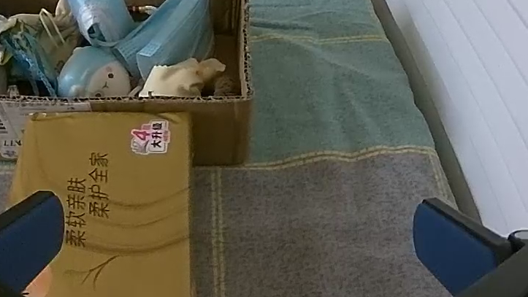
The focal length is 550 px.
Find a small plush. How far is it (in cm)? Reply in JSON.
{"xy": [95, 76], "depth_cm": 33.9}
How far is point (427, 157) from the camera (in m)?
0.35
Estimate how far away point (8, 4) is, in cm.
40.3
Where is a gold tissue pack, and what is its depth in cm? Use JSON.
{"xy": [113, 216], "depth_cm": 24.5}
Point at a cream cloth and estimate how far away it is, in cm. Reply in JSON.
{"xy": [180, 76], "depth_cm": 33.5}
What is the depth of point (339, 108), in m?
0.38
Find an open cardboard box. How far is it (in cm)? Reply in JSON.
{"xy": [220, 131], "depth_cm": 31.6}
